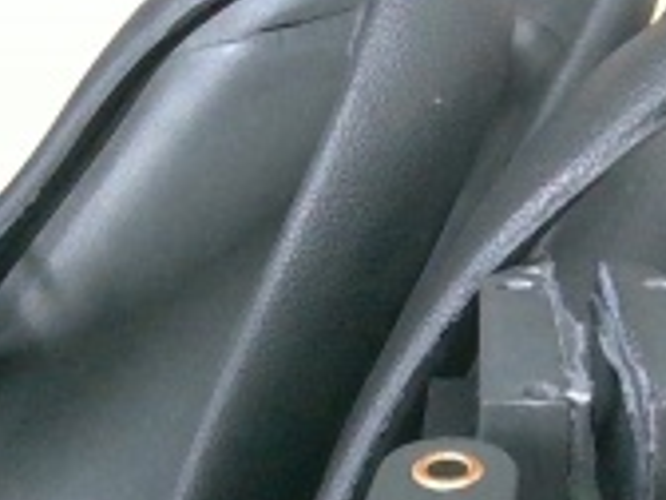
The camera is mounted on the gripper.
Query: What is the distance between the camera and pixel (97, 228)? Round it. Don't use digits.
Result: sixteen centimetres
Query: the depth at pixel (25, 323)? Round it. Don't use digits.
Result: sixteen centimetres
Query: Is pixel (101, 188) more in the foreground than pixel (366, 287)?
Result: no
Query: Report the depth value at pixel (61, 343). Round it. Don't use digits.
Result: sixteen centimetres
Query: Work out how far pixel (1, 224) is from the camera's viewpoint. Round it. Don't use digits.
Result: seventeen centimetres
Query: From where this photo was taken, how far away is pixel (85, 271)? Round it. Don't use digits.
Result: sixteen centimetres
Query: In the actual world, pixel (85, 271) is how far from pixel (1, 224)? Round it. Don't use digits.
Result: two centimetres
